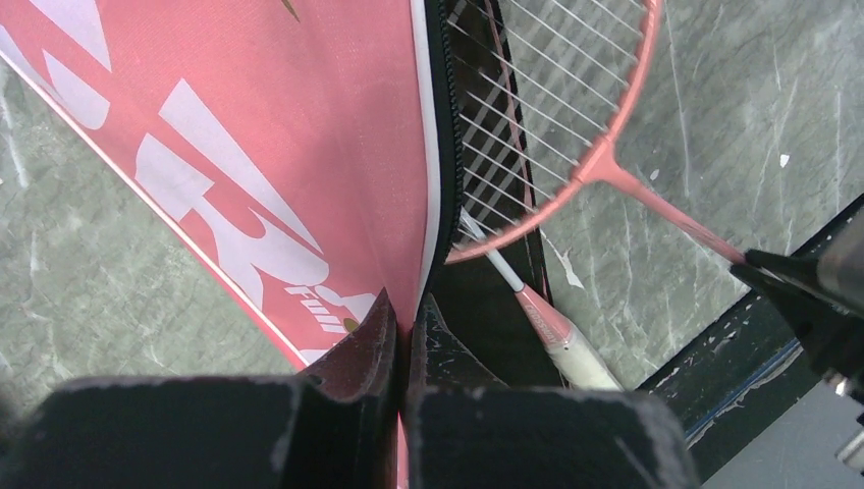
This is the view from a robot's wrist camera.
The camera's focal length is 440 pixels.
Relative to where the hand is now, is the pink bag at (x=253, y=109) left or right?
left
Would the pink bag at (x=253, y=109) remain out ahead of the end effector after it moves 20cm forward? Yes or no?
No.
